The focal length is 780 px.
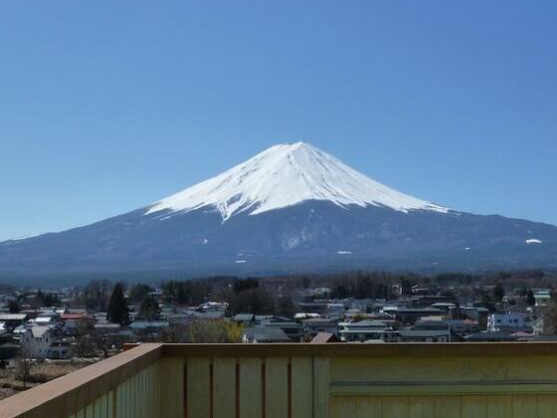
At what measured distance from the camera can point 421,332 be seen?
90.3 feet

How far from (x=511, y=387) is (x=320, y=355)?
37.2 inches

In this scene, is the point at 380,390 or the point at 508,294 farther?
the point at 508,294

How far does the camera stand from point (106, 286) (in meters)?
73.5

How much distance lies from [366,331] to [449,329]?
294 centimetres

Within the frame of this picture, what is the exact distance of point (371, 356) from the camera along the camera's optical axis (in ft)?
12.6

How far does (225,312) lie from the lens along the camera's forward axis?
37.8m

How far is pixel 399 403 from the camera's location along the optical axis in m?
3.82

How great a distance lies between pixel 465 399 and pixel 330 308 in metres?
40.4

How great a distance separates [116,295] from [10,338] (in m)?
6.80

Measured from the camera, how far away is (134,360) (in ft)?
10.3

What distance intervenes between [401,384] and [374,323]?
27788mm

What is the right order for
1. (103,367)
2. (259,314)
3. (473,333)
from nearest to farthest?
(103,367)
(473,333)
(259,314)

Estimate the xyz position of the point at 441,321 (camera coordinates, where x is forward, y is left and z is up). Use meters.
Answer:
(33.13, -6.90, -4.80)

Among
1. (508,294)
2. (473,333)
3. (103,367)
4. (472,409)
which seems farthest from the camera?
(508,294)

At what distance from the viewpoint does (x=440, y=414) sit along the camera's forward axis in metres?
3.80

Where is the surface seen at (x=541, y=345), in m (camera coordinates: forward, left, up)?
(3.85, -1.30, -0.68)

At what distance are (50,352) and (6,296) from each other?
1456 inches

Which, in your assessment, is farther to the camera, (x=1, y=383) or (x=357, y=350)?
(x=1, y=383)

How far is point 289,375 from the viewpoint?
12.5ft

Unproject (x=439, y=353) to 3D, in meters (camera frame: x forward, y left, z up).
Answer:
(3.82, -0.79, -0.71)

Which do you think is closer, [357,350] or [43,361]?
[357,350]

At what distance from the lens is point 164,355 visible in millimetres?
3822
